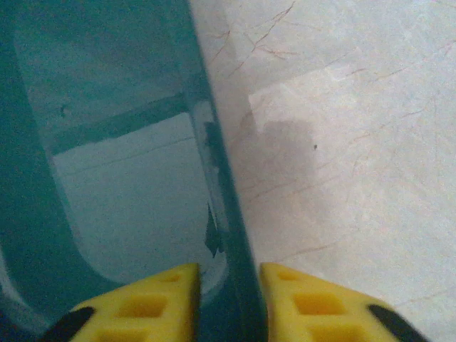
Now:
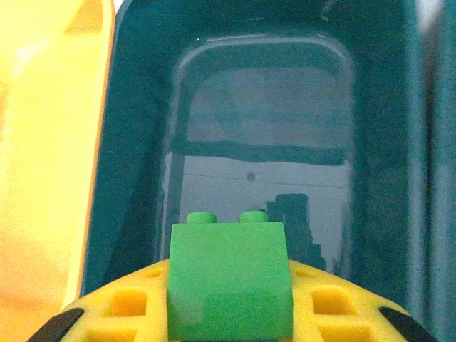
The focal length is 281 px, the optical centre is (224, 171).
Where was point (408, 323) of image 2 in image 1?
on the gripper
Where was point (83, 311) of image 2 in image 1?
on the gripper
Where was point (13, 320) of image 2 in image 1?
out of view
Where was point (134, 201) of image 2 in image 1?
out of view
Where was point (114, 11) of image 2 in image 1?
out of view
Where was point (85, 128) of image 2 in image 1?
out of view
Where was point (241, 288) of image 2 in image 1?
moved
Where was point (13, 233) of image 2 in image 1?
out of view
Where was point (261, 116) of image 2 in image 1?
out of view
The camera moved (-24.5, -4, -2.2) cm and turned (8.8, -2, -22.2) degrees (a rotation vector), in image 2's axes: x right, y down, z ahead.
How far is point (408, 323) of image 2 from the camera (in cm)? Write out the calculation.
In image 1: it moves with the camera, so can't triangulate
Depth ≈ 5.7 cm
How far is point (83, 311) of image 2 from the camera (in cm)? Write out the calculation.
In image 1: it moves with the camera, so can't triangulate
Depth ≈ 6.3 cm
